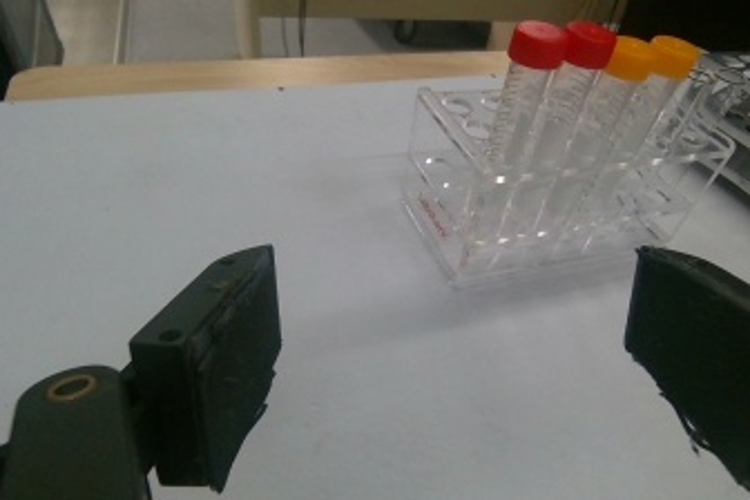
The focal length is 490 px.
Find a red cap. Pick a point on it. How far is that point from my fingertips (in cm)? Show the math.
Where the fingertips would meet: pixel (446, 276), depth ≈ 11.2 cm
Red cap: pixel (536, 45), depth ≈ 17.8 cm
Ahead = object depth - fingertip depth = 17.8 - 11.2 = 6.6 cm
Right of the fingertips ≈ 3.9 cm
Down from the fingertips ≈ -8.4 cm
Total distance = √(ahead² + right² + down²) = √(6.6² + 3.9² + (-8.4)²) = 11.4 cm
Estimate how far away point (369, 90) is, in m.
0.405
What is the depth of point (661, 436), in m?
0.210
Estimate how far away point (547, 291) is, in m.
0.266
